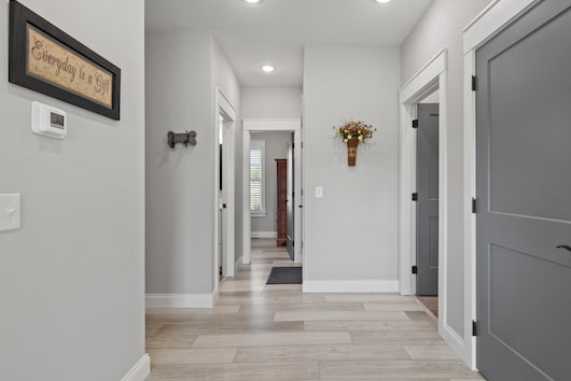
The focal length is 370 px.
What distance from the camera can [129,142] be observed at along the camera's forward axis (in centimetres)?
198

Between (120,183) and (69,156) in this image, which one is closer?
(69,156)

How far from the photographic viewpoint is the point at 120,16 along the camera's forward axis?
74.0 inches

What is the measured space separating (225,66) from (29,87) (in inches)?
117

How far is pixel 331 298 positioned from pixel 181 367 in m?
1.68

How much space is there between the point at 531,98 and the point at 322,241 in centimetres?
243

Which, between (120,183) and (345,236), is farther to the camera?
(345,236)

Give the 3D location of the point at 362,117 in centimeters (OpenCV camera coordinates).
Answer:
(79, -74, 368)

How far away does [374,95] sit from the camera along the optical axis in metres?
3.69

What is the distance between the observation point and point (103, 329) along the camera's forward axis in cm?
174

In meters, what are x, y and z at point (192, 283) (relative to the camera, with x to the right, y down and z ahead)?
(-0.85, 0.85, 3.41)

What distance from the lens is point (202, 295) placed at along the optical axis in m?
3.40

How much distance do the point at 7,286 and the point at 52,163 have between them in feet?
1.47

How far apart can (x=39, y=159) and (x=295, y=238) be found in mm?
4217

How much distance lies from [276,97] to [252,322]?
3.15 meters

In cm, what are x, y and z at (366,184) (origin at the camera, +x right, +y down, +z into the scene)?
(84, -6, 371)

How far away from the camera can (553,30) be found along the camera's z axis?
1.48 metres

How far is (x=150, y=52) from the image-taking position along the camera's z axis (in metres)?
3.41

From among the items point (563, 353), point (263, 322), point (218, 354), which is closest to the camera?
point (563, 353)

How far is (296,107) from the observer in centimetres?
507

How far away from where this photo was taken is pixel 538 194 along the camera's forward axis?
1598 millimetres

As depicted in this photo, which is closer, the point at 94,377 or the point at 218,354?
the point at 94,377

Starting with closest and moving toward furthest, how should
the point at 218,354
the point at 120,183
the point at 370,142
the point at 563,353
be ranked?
the point at 563,353, the point at 120,183, the point at 218,354, the point at 370,142
